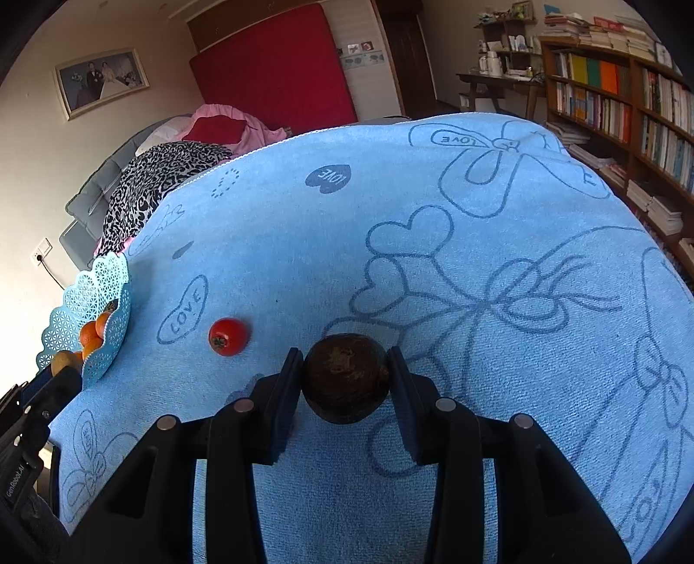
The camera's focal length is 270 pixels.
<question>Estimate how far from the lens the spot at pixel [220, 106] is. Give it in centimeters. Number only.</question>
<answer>178.9</answer>
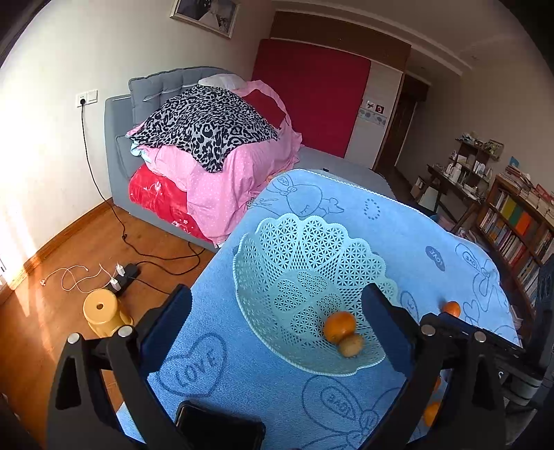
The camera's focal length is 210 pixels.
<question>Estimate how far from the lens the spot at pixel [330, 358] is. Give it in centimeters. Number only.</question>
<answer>18.8</answer>
